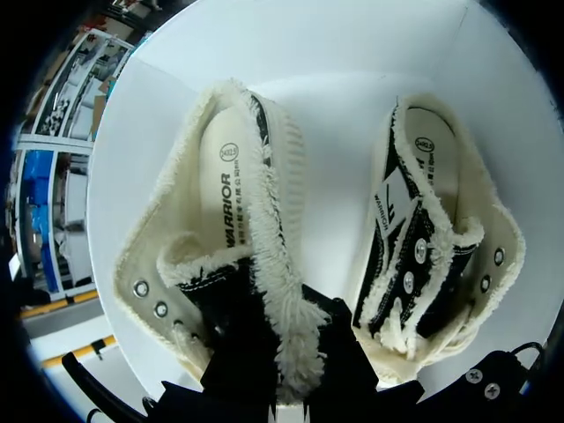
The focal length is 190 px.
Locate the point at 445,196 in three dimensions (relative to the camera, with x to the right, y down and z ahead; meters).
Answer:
(0.122, -0.016, 0.105)

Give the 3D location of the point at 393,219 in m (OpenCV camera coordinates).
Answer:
(0.066, 0.002, 0.102)

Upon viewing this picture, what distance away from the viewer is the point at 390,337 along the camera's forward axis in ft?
0.268

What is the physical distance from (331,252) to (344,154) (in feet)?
0.291

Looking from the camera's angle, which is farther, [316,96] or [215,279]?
[316,96]

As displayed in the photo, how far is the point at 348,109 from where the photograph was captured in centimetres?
15.1

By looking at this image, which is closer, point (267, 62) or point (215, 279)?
point (215, 279)

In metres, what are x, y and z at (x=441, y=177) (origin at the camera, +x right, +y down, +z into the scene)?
(0.119, -0.030, 0.105)

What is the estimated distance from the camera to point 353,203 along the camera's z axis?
15.5 centimetres

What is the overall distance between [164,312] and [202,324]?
21 mm

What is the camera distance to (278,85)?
0.564ft

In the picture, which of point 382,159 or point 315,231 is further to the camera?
point 315,231

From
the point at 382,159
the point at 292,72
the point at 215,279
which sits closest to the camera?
the point at 215,279

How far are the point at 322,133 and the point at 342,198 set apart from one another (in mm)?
64

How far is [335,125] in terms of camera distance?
156mm

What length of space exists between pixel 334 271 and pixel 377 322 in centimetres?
6.9

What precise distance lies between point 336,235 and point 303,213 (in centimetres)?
3.5

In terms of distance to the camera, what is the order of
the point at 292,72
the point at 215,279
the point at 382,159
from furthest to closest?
the point at 292,72 → the point at 382,159 → the point at 215,279

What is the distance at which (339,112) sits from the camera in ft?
0.506

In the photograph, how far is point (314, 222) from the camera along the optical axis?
6.55 inches

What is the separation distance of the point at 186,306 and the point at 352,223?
5.50 inches

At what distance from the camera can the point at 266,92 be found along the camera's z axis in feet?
0.579

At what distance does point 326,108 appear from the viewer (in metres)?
0.158
